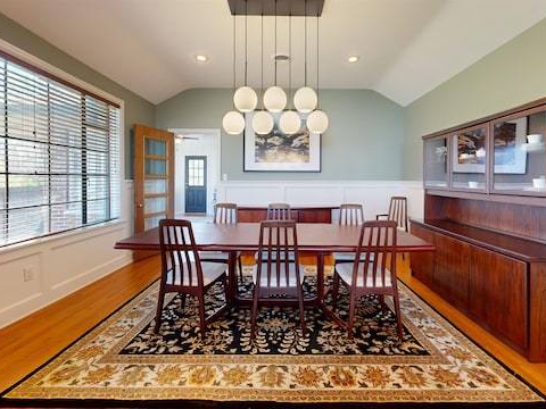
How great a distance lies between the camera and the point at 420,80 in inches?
170

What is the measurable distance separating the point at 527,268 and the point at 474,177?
1.11 meters

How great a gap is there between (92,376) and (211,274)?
98 centimetres

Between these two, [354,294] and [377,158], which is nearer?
[354,294]

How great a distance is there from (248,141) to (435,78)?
3.06 m

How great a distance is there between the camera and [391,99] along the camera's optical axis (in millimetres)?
5371

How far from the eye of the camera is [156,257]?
4.87 m

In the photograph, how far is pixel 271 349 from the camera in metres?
2.18

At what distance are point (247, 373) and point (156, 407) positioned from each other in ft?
1.73

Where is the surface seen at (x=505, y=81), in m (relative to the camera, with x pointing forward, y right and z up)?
(2.94, 2.30, 1.22)

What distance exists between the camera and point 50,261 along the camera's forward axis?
3.08m

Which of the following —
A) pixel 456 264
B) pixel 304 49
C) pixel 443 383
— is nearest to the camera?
pixel 443 383

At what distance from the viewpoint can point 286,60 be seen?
13.8 feet

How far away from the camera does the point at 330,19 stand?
3.17 meters

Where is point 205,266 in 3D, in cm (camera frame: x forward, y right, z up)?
(271, -58, -54)

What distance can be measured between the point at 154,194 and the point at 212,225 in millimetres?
2035

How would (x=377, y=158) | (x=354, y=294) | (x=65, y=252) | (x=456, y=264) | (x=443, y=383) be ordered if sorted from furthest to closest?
(x=377, y=158)
(x=65, y=252)
(x=456, y=264)
(x=354, y=294)
(x=443, y=383)

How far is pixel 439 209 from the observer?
3.59m

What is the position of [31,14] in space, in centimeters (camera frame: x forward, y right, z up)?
(270, -204, 162)

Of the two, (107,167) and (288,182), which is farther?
(288,182)

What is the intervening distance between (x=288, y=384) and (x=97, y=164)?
3.55 m

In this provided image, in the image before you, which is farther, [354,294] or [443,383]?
[354,294]

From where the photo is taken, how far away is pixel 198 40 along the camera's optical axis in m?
3.68
